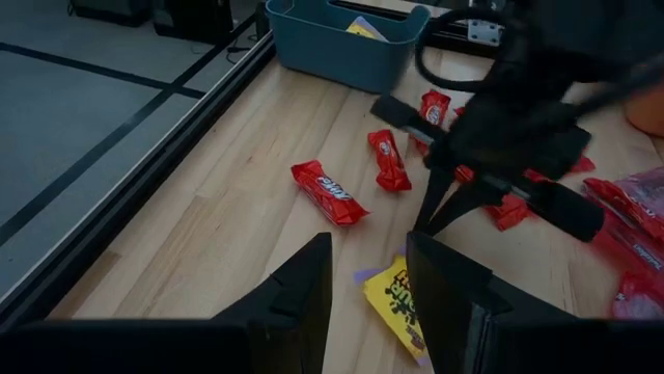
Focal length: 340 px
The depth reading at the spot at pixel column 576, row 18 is 16 centimetres.
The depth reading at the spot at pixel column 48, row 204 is 129 centimetres.
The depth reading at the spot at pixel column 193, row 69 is 198 centimetres.
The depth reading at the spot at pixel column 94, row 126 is 160 centimetres.
